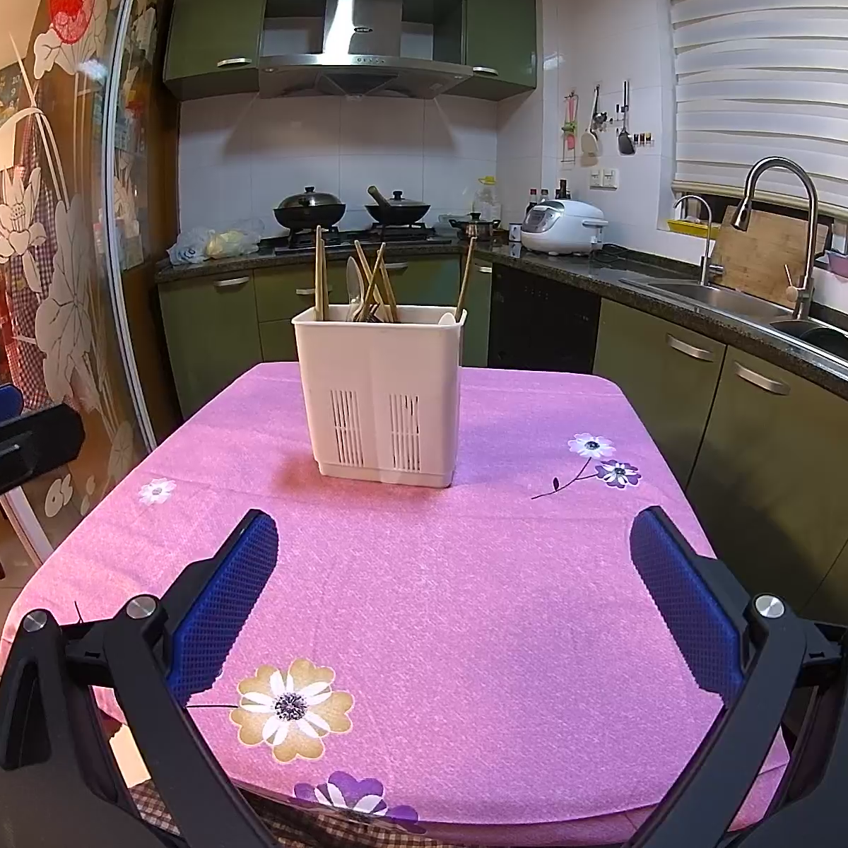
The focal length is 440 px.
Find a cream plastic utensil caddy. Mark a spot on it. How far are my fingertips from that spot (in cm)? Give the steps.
Where the fingertips would meet: pixel (452, 516), depth ≈ 12.9 cm
Cream plastic utensil caddy: pixel (379, 386), depth ≈ 36.2 cm
Forward = object depth - fingertip depth = 36.2 - 12.9 = 23.3 cm
Right of the fingertips ≈ -5.8 cm
Down from the fingertips ≈ -4.4 cm
Distance = sqrt(forward^2 + right^2 + down^2) = sqrt(23.3^2 + (-5.8)^2 + (-4.4)^2) = 24.4 cm
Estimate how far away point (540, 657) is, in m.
0.24
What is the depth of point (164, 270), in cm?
141.7
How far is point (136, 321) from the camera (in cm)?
123.0
